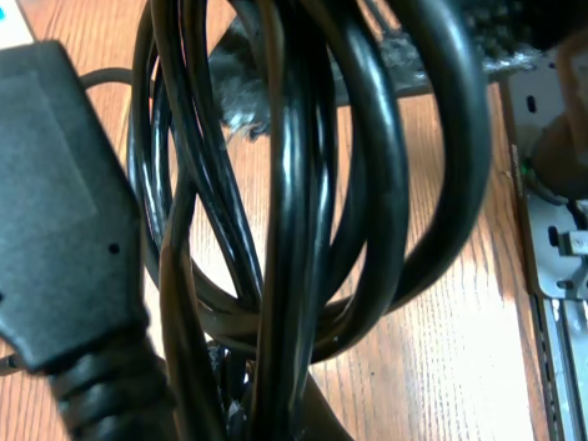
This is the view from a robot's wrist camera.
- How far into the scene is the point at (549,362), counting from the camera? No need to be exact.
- 30 centimetres
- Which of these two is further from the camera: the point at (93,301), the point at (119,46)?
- the point at (119,46)
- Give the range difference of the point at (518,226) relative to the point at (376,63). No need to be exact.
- 28 centimetres
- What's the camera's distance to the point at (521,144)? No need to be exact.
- 34 centimetres
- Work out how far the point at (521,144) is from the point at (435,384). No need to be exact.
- 20 centimetres
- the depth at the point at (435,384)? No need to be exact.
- 31 centimetres
